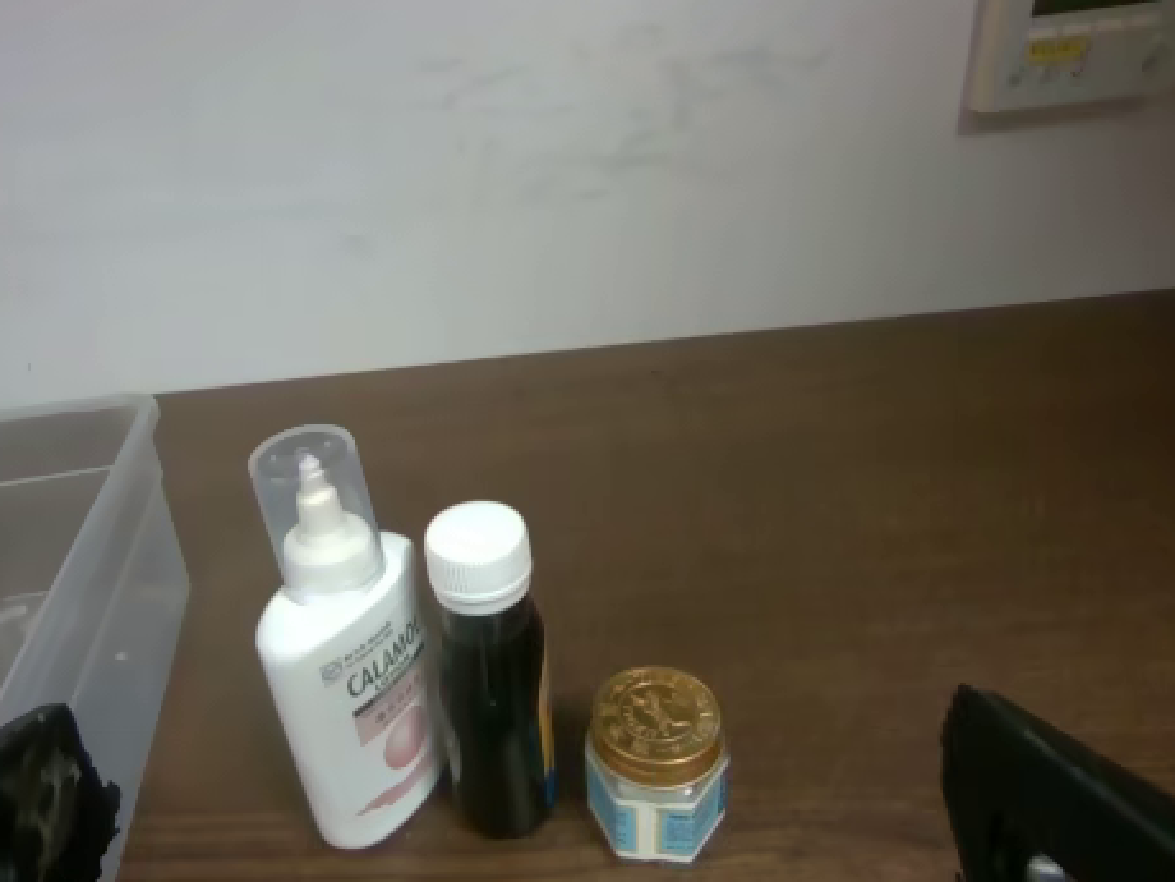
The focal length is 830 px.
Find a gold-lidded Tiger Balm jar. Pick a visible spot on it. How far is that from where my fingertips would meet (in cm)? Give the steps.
Where the fingertips would meet: pixel (478, 751), depth: about 9.5 cm
Gold-lidded Tiger Balm jar: pixel (655, 742), depth: about 23.9 cm
Forward = object depth - fingertip depth = 23.9 - 9.5 = 14.4 cm
Right of the fingertips: about 5.1 cm
Down from the fingertips: about 5.1 cm
Distance = sqrt(forward^2 + right^2 + down^2) = sqrt(14.4^2 + 5.1^2 + 5.1^2) = 16.1 cm
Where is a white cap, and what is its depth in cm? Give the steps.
Location: (478, 553)
Opposite edges: (477, 502), (477, 614)
Span in pixels = 614 - 502 = 112 px
Real span: about 3.3 cm
Distance = focal length * real span / span in pixels = 830 * 3.3 / 112 = 24.5 cm
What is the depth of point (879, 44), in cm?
53.1
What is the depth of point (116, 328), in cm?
61.6
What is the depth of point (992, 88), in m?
0.54
